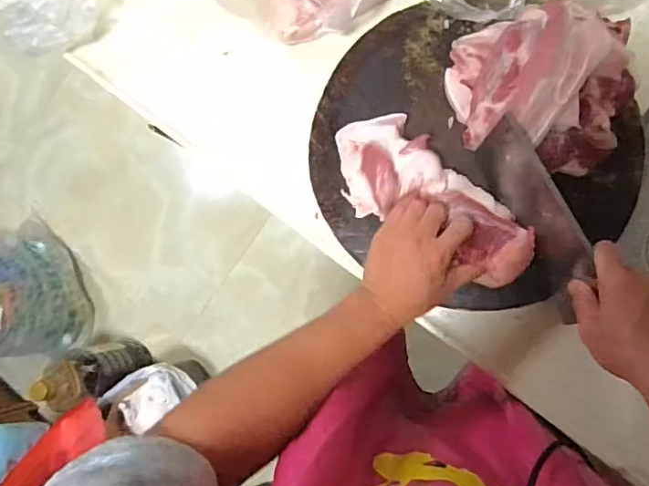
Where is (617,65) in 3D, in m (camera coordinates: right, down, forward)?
(0.294, -0.178, 0.497)

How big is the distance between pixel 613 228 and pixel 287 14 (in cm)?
45.8

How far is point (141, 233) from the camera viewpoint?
1.68 metres

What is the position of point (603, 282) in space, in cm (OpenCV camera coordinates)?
(23.6, 3.3, 42.4)

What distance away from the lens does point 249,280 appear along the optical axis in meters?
1.48

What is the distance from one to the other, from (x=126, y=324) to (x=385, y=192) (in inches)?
51.73

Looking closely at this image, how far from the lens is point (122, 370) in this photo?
1390mm

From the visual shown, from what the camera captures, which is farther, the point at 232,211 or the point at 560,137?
the point at 232,211

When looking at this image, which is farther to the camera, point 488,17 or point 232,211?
point 232,211

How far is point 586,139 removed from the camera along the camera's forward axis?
1.679 ft

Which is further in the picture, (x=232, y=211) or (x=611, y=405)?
(x=232, y=211)

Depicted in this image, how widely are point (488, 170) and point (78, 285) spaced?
1.39 meters

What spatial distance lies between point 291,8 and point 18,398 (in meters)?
1.43

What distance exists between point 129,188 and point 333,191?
1.24m

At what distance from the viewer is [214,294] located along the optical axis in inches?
60.86

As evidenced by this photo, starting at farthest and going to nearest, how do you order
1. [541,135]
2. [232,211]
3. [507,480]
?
[232,211] > [541,135] > [507,480]

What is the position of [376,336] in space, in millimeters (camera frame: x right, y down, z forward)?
(51, 87, 489)

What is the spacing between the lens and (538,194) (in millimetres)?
527

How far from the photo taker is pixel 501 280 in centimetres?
53.2

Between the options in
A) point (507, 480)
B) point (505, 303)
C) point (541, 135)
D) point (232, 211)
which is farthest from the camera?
point (232, 211)

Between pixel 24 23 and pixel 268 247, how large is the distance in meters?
0.84

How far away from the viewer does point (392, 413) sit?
0.60 meters

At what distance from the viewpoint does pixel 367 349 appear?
0.48m
